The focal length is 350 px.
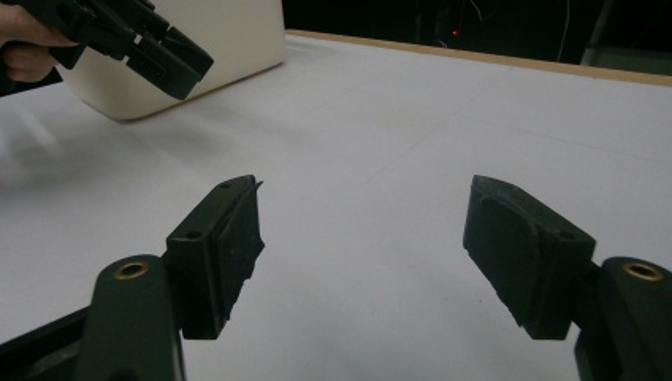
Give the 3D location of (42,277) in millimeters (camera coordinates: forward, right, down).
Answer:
(189, -162, 48)

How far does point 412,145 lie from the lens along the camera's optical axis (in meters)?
0.270

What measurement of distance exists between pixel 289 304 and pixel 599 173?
0.696 ft

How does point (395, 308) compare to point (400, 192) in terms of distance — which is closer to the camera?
point (395, 308)

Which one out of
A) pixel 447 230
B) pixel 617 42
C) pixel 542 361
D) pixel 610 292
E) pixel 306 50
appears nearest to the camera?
pixel 610 292

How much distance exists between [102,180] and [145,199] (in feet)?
0.181

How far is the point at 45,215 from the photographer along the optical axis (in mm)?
234

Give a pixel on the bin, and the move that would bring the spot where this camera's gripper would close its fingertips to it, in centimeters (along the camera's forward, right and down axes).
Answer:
(236, 40), offset (28.1, -12.1, -17.8)

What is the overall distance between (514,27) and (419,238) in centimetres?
156.7

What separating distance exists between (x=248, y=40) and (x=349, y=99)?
0.497 feet

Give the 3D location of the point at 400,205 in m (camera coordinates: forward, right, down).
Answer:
(0.213, 0.040, 0.009)

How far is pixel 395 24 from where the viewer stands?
5.152 feet

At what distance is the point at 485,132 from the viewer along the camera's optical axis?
276 millimetres

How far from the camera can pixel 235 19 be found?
38.0 centimetres

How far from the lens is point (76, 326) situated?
0.205 ft

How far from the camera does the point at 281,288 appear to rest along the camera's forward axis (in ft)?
0.557

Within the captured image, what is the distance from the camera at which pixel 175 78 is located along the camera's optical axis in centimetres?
22.4
